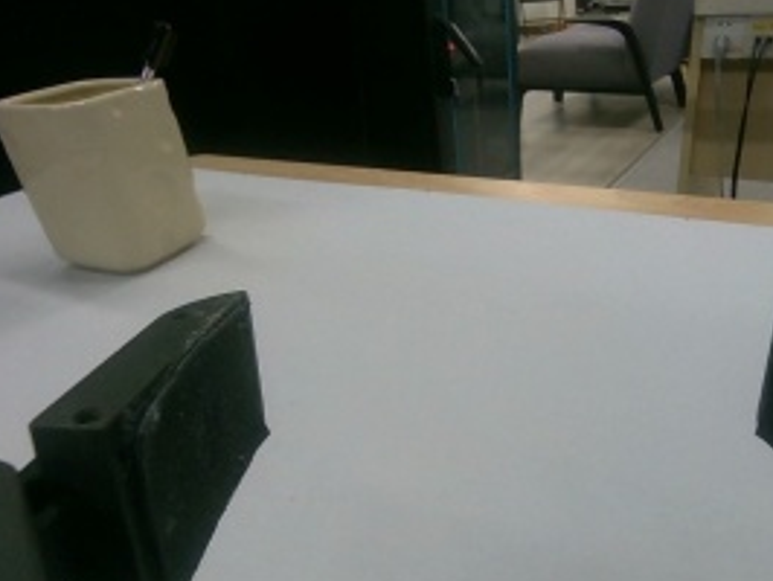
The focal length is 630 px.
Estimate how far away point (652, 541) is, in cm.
20.0
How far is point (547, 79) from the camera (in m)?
3.170
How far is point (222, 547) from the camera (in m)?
0.213
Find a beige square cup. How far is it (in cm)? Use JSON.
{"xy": [88, 132], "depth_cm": 36.2}
